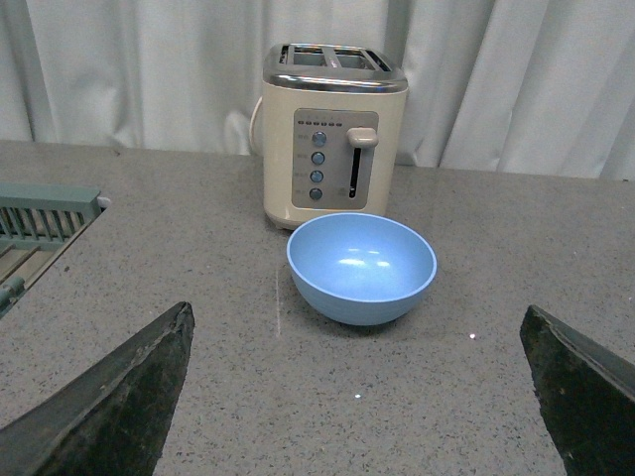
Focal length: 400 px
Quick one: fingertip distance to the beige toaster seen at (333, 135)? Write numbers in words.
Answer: thirty-three centimetres
